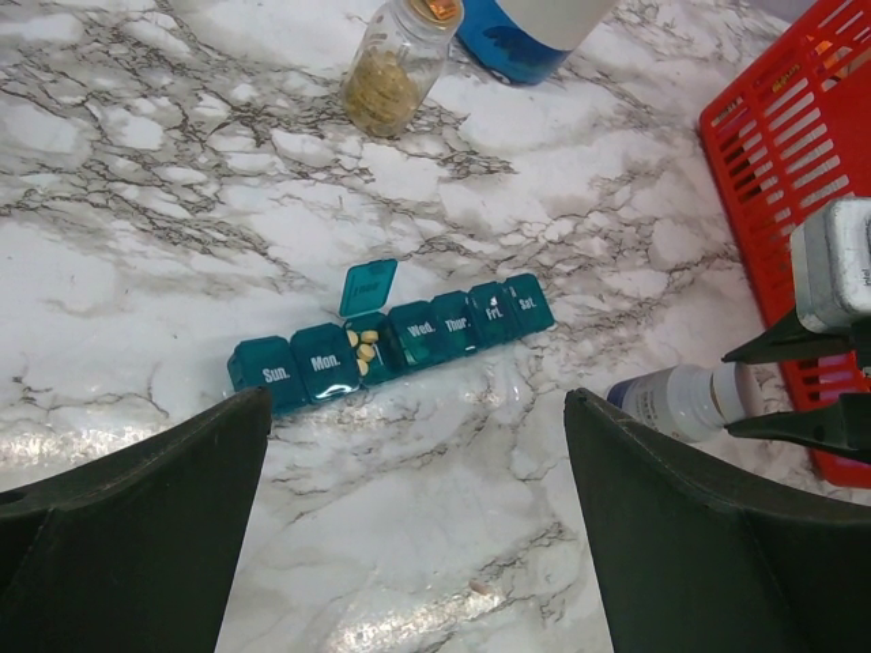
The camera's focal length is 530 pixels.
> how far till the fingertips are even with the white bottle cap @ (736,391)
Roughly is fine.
3 in
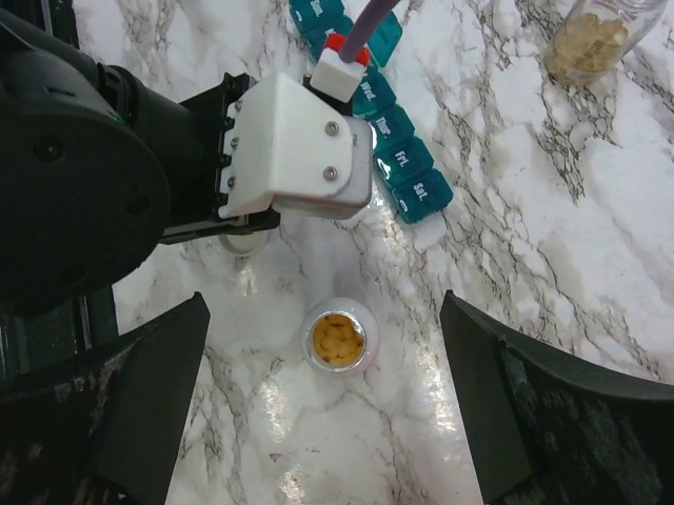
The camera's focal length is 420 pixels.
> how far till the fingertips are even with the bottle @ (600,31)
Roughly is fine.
8 in
